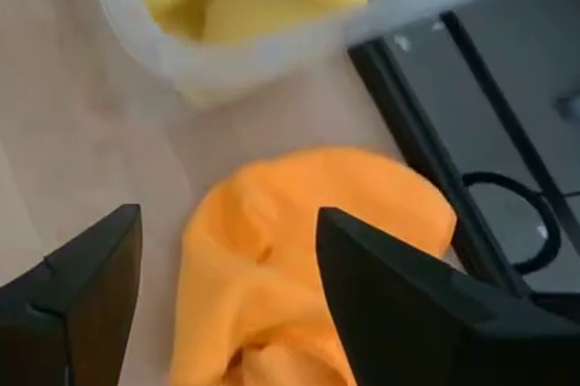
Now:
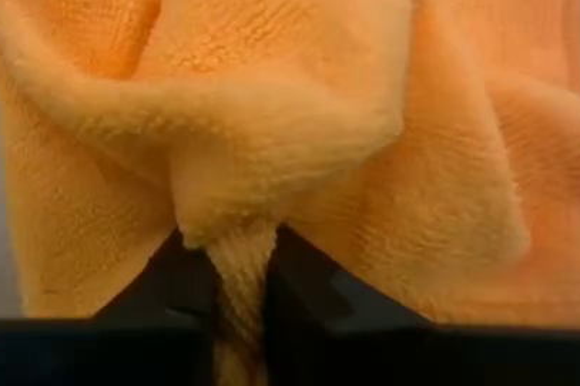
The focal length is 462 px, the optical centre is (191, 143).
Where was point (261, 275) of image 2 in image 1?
on the gripper
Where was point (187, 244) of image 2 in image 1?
on the gripper
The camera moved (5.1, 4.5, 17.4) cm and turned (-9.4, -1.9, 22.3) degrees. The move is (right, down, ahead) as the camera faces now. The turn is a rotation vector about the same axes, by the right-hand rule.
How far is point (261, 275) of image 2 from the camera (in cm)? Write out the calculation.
Match in image 1: it moves with the camera, so can't triangulate
Depth ≈ 8.2 cm
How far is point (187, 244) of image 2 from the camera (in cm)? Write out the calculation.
Match in image 1: it moves with the camera, so can't triangulate
Depth ≈ 8.1 cm
